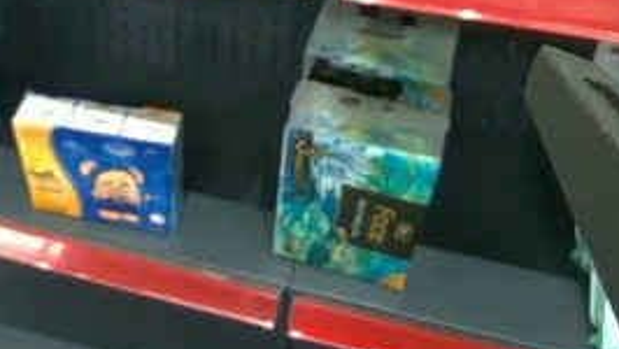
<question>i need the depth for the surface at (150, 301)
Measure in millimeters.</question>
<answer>1098 millimeters.</answer>
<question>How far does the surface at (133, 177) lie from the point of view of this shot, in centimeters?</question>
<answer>70.9 centimeters.</answer>
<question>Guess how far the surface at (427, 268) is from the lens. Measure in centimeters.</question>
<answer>79.4 centimeters.</answer>
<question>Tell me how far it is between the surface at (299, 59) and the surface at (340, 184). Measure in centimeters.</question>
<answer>23.9 centimeters.</answer>
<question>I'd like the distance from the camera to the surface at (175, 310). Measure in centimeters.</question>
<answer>109.8 centimeters.</answer>
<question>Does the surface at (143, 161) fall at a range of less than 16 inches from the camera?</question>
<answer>No.</answer>
